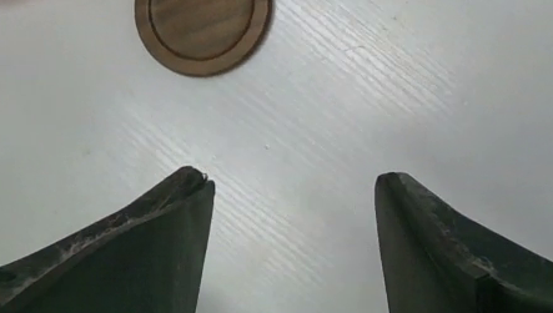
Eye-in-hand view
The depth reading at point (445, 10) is 30.5 centimeters.
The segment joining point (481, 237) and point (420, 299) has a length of 1.8 centimeters.
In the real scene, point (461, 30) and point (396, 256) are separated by 21.8 centimeters, point to point.
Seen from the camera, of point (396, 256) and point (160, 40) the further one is point (160, 40).
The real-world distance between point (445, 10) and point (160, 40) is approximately 17.6 centimeters.
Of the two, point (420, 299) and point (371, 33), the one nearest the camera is point (420, 299).
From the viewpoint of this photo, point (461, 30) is 30.3 centimeters away.
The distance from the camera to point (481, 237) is 9.4 centimeters.
